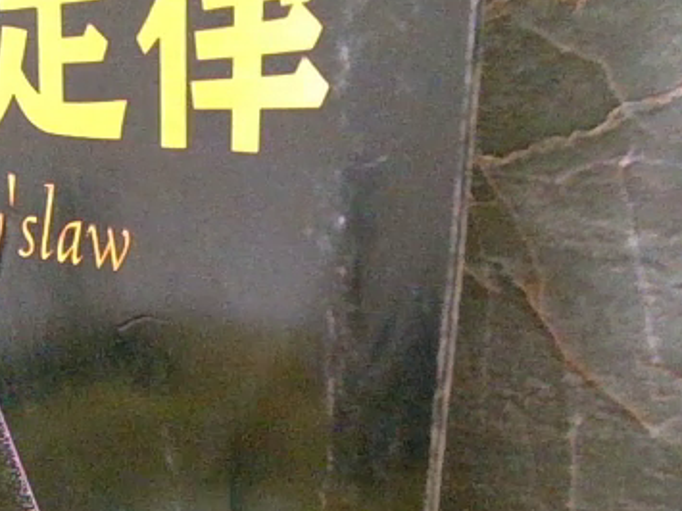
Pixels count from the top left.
Find the distance between the black book at <60, 248> and the camera. I need it in inches. Just the number. Answer: 3.6
Could you estimate how far the spot at pixel <448, 269> is from the camera? I need it in inches. Just the number. Answer: 2.6
Camera-to-spot at pixel <617, 494> range? I need it in inches. Just the number. Answer: 3.4
Which is at less depth: the spot at pixel <25, 452> or the spot at pixel <410, 246>? Answer: spot at pixel <410, 246>
